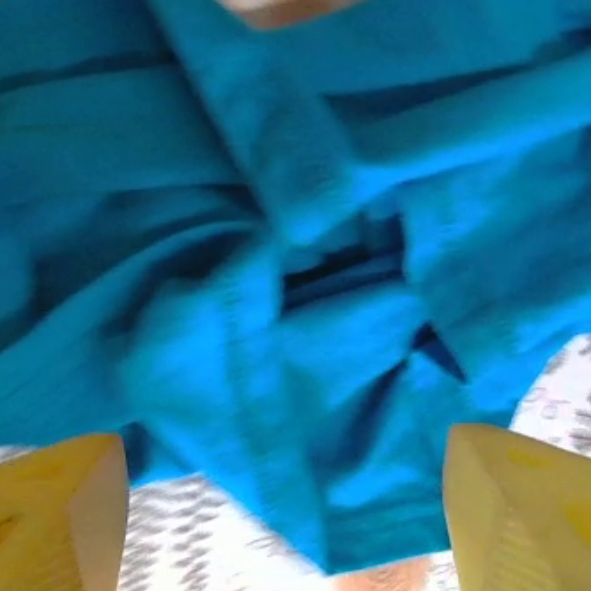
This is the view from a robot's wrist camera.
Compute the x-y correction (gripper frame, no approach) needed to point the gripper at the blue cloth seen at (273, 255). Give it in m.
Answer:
0.002 metres to the left, then 0.024 metres down
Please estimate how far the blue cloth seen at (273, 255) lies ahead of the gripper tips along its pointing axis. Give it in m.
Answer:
0.100 metres
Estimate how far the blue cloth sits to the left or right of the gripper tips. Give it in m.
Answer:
0.002 metres to the left
